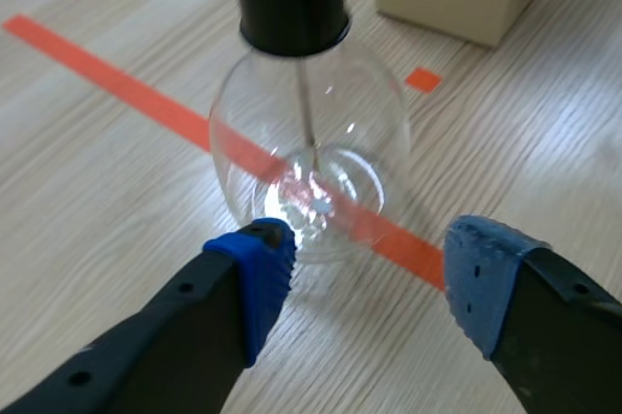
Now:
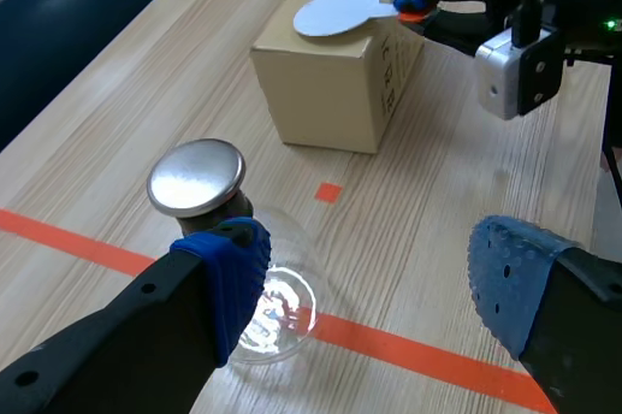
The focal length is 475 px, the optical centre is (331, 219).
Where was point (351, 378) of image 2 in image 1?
[409, 310]
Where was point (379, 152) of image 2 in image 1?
[500, 46]
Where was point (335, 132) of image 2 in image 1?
[451, 5]
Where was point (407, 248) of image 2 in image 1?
[515, 168]
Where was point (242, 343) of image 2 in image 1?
hidden
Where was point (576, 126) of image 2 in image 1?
out of view
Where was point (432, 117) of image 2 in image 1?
[578, 20]
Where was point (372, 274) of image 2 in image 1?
[462, 189]
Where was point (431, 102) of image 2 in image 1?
[580, 3]
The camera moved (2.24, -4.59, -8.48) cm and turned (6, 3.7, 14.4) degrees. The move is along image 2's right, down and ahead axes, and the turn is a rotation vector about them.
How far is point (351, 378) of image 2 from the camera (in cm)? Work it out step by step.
Match in image 1: (409, 310)
Lens distortion: small
Corrected for the turn = (409, 310) rotated by (-6, -3.7, -14.4) degrees = (406, 342)
Shift in x = 406 - 351 = 55 px
Pixels from centre = 406 - 331 = 75 px
Depth = (focal length * move right - pixels from centre * move ahead) / shift = (475 * 2.24 - 75 * (-8.48)) / 55 = (1064 - (-636)) / 55 = 1700 / 55 = 30.9 cm
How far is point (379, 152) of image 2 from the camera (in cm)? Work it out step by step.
Match in image 1: (500, 46)
Lens distortion: small
Corrected for the turn = (500, 46) rotated by (-6, -3.7, -14.4) degrees = (422, 72)
Shift in y = 72 - 152 = -80 px
Pixels from centre = 72 - 219 = -147 px
Depth = (focal length * move down - pixels from centre * move ahead) / shift = (475 * (-4.59) - (-147) * (-8.48)) / (-80) = (-2180.25 - 1246.56) / (-80) = -3426.81 / (-80) = 42.8 cm
